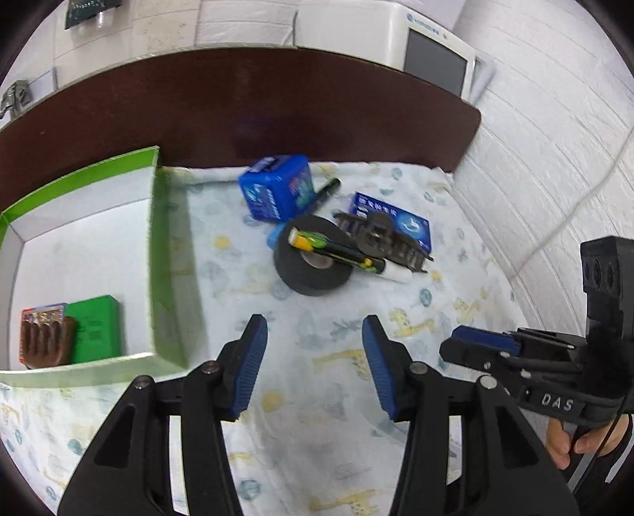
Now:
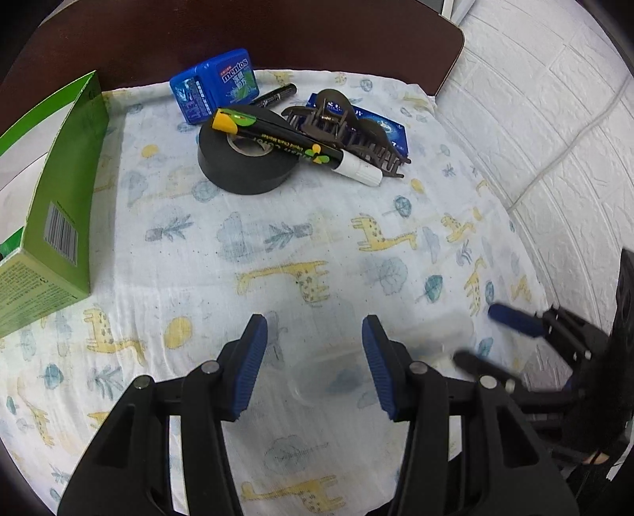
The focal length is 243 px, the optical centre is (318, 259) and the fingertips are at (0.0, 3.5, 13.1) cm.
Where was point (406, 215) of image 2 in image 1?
[427, 305]
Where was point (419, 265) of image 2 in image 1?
[435, 344]
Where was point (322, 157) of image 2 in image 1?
[371, 268]
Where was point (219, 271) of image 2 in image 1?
[299, 357]
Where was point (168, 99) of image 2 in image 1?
[228, 184]
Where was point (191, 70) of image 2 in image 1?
[262, 177]
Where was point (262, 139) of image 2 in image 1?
[329, 256]
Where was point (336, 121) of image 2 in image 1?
[381, 237]
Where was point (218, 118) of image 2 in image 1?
[298, 239]
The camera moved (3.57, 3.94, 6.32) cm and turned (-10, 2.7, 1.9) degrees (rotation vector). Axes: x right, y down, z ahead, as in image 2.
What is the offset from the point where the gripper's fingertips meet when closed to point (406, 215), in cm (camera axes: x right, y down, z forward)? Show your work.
Match in image 1: (427, 305)
Lens distortion: too large to triangulate
Depth ≈ 19.2 cm
Right of the camera ≈ 7.4 cm
Down from the camera ≈ -3.7 cm
Offset = (right, down, depth) − fingertips = (7.4, -3.7, 19.2) − (0.0, 3.5, 13.1) = (7.4, -7.2, 6.1) cm
Between the fingers? no
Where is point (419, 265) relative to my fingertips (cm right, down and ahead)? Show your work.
Match in image 1: (435, 344)
Lens distortion: too large to triangulate
Depth ≈ 17.3 cm
Right of the camera ≈ 7.6 cm
Down from the camera ≈ 0.4 cm
Offset = (right, down, depth) − fingertips = (7.6, 0.4, 17.3) − (0.0, 3.5, 13.1) = (7.6, -3.1, 4.2) cm
Between the fingers? no
